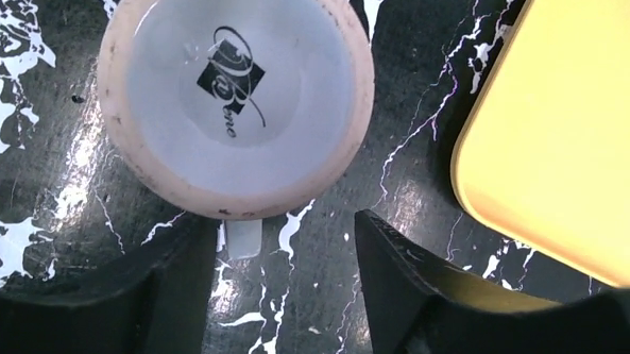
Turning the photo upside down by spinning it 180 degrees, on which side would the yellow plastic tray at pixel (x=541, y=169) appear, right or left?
left
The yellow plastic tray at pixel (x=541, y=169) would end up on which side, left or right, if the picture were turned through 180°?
left
